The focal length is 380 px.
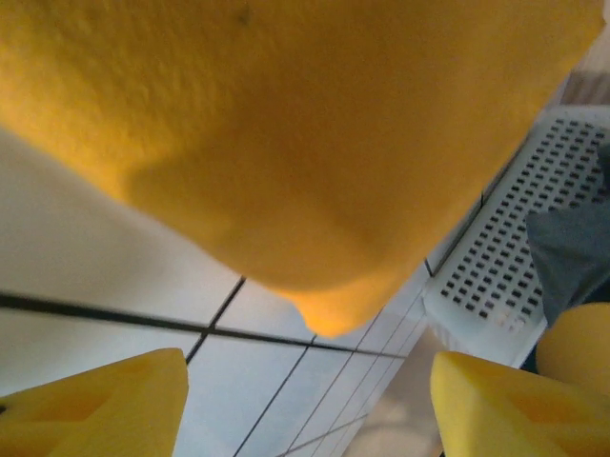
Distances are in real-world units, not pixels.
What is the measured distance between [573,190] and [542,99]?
0.793ft

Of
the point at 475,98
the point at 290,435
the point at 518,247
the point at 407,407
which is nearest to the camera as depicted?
the point at 475,98

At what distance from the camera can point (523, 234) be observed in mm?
362

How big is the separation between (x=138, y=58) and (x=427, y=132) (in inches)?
3.42

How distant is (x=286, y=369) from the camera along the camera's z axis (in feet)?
0.697

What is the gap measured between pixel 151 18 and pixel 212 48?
11mm

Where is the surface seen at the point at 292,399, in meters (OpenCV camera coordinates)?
(-0.007, 0.110, 0.245)

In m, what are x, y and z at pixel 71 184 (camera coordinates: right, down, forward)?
(-0.045, -0.009, 0.072)

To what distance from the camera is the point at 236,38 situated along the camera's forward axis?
0.229 feet

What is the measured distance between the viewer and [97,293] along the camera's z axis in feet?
0.294

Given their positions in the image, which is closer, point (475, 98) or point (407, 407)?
point (475, 98)

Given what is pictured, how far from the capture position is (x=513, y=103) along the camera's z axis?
0.505 feet

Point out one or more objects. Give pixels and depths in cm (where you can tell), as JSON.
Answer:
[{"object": "white basket", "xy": [496, 268], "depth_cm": 36.2}, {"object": "orange-yellow t-shirt", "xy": [315, 133]}, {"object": "charcoal grey t-shirt", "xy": [572, 251], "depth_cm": 29.6}]

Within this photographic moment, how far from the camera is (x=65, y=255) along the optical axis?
0.256 feet

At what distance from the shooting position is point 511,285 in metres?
0.346

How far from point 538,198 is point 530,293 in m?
0.103

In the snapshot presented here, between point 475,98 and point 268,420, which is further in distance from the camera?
point 268,420

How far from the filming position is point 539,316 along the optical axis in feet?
1.048
